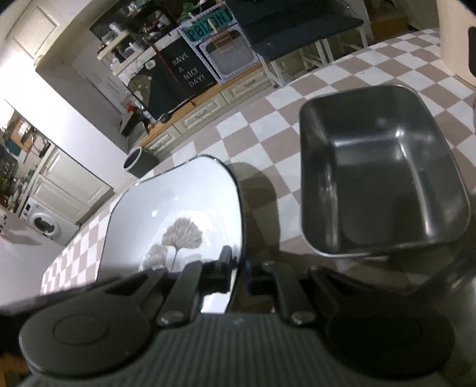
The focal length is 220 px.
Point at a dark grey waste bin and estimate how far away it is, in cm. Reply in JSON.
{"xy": [139, 161], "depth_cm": 165.9}
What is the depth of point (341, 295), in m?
0.06
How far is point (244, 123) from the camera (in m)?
0.29
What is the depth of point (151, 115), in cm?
169.7
